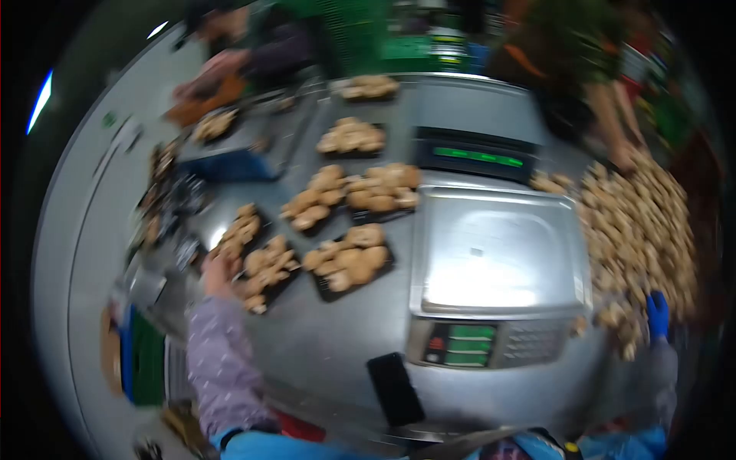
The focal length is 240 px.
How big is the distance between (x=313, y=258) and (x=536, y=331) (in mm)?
480

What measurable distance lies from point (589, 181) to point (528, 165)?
0.246 metres

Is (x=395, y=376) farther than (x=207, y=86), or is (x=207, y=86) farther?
(x=207, y=86)

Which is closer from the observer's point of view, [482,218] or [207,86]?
[482,218]

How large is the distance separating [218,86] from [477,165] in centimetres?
97.5

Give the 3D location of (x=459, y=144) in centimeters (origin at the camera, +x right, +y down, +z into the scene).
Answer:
(19.7, -21.2, 50.3)

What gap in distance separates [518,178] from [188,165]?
112.4 cm

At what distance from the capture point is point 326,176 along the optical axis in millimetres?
581

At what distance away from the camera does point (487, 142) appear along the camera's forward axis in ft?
1.615

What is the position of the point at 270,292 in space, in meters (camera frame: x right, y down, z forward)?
(-0.260, 0.144, 0.533)

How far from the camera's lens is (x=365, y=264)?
48.6 cm

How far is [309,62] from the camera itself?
2.808 ft

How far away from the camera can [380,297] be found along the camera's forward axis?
0.486m

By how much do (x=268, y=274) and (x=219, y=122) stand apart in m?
0.503

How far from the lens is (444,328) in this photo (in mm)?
371

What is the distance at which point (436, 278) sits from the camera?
14.57 inches

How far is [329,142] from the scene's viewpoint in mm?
639

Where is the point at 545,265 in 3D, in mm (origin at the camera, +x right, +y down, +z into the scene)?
(301, 54, 337)

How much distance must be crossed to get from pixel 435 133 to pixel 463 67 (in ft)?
5.523

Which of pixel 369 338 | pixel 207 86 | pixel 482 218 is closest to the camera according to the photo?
pixel 482 218

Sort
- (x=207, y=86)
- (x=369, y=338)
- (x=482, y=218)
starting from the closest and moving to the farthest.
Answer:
(x=482, y=218) → (x=369, y=338) → (x=207, y=86)

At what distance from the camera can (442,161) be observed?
535 mm
